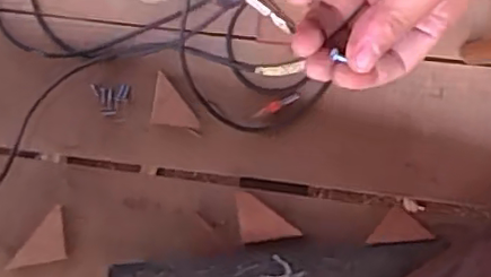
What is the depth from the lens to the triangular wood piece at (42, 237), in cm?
84.8
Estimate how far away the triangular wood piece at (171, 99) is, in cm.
89.7
